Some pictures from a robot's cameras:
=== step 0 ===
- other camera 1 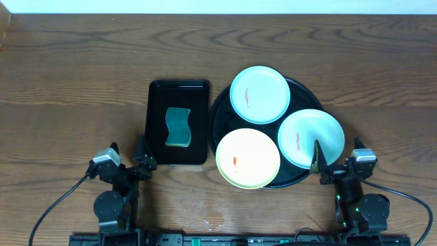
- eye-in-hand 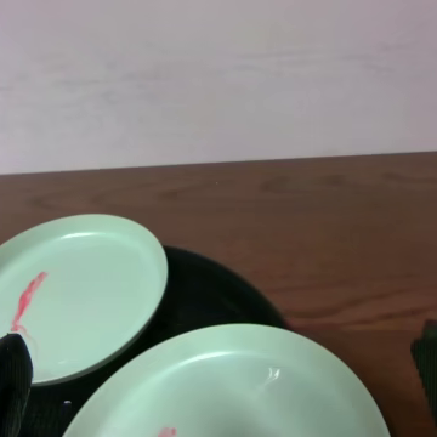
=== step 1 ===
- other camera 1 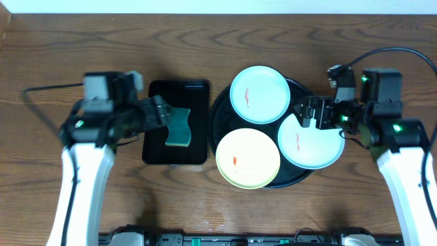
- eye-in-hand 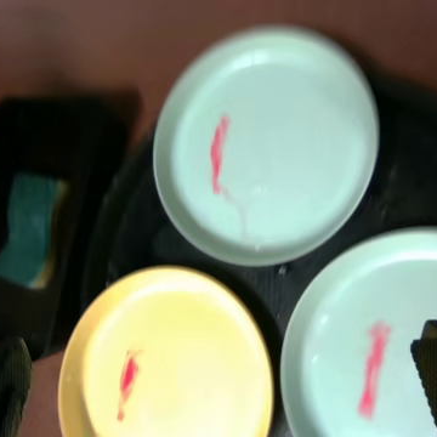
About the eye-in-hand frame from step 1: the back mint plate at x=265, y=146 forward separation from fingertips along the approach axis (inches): 9.8
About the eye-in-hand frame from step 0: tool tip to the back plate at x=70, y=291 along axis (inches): 8.8
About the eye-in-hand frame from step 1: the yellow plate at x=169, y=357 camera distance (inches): 13.1
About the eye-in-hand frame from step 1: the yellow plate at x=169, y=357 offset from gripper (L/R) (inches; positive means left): 1.5
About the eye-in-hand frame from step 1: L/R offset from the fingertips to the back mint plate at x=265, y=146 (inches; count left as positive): -1.6
